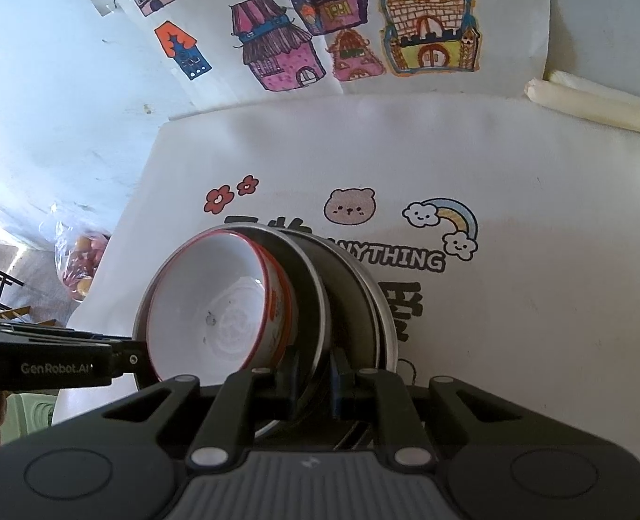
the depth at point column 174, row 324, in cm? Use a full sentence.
Point column 174, row 324 lies at roughly 17.6 cm from the camera.

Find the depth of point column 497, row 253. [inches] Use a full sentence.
Point column 497, row 253 sits 8.2 in from the camera.

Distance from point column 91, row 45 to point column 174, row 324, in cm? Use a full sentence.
The straight-line distance between point column 174, row 324 and point column 91, row 45 is 37.6 cm.

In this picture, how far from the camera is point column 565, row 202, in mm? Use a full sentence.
From the lens, point column 565, row 202 is about 203 mm away.

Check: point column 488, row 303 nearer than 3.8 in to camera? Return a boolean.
False

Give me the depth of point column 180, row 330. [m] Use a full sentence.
The estimated depth of point column 180, row 330 from the camera is 0.176 m.

